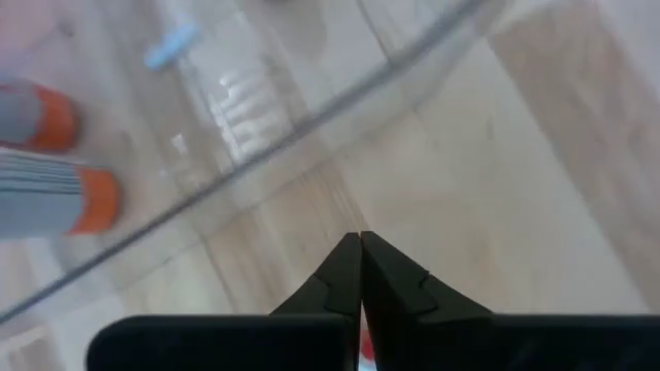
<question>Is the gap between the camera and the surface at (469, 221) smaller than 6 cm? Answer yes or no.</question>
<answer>no</answer>
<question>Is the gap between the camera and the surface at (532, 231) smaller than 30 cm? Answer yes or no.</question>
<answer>yes</answer>
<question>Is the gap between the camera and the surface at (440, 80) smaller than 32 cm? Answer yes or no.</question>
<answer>yes</answer>
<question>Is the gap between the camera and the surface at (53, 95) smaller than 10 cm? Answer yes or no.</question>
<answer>no</answer>
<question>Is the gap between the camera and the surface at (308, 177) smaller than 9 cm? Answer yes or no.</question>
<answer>no</answer>
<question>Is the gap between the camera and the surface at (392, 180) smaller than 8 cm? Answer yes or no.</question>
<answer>no</answer>
